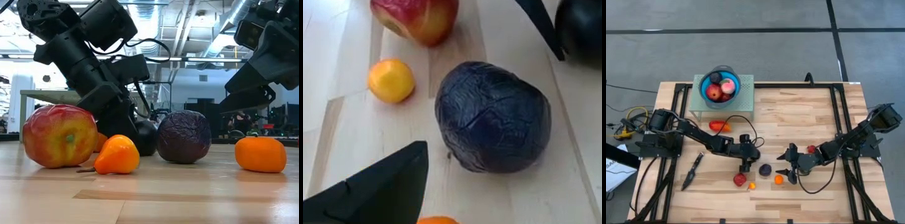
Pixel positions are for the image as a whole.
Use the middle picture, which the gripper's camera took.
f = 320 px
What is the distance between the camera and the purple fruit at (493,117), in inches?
approximately 6 inches

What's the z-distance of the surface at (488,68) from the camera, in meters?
approximately 0.16 meters

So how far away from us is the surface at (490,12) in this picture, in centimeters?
approximately 27 centimeters

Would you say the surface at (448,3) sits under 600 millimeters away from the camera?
yes

